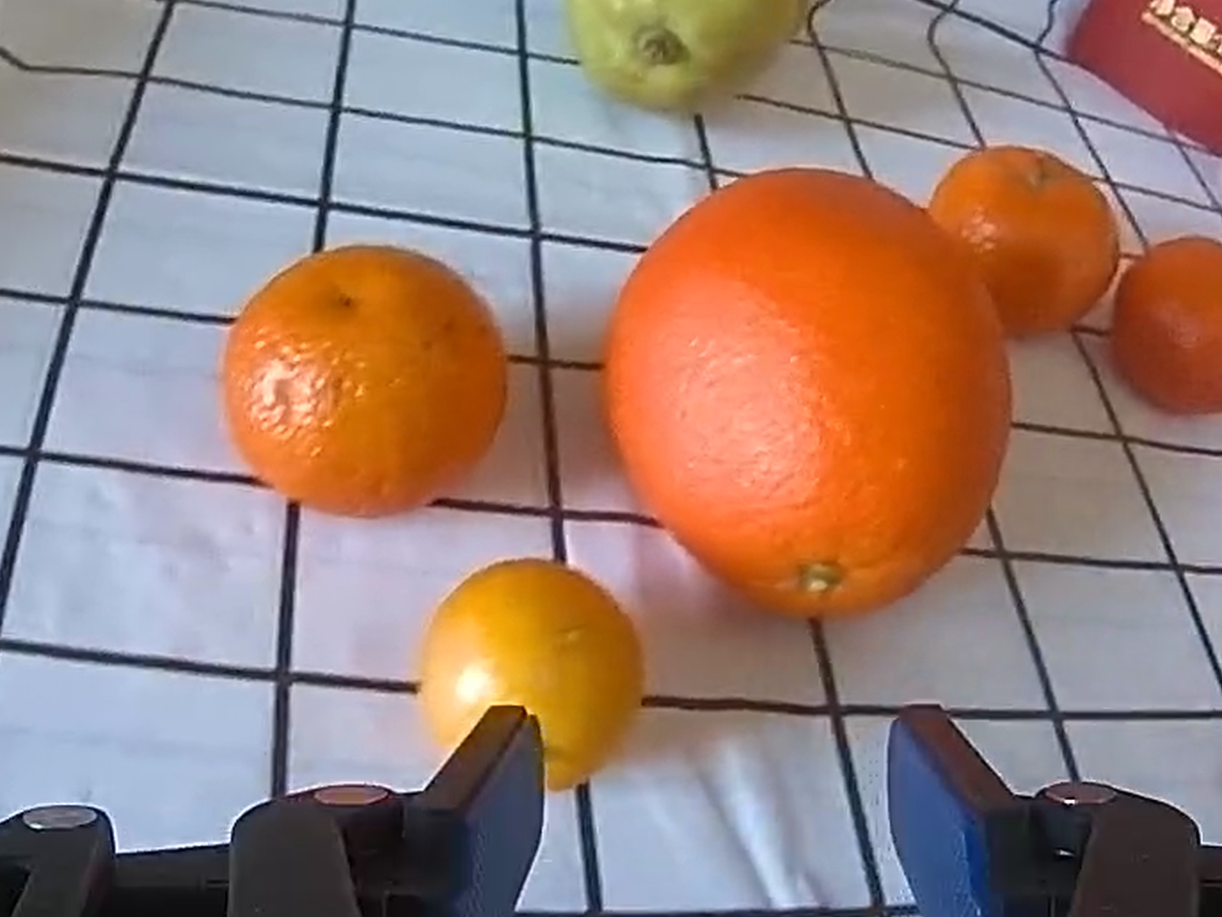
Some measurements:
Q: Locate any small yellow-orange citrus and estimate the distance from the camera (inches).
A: x=533, y=669, 7.3 in
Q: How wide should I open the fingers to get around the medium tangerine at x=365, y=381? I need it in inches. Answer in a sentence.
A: From the image, the width of the medium tangerine at x=365, y=381 is estimated at 1.9 in.
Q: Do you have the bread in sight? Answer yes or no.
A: No
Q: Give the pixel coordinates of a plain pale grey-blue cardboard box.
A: This image doesn't seem to have a plain pale grey-blue cardboard box in it.
